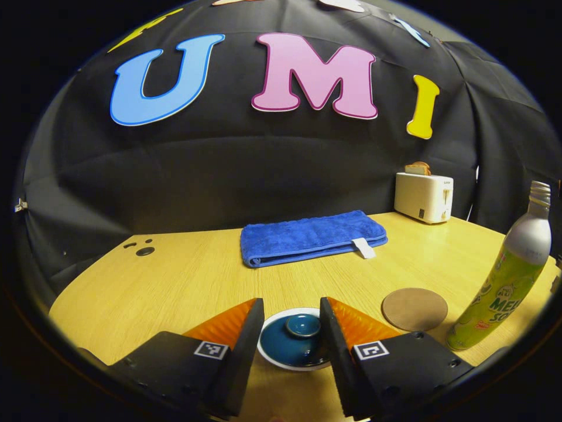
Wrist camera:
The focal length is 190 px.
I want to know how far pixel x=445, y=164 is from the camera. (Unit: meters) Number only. 0.519
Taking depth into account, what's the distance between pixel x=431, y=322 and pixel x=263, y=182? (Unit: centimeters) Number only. 47.5
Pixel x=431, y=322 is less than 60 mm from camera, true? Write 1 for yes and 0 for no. 0
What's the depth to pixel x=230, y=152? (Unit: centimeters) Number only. 44.0
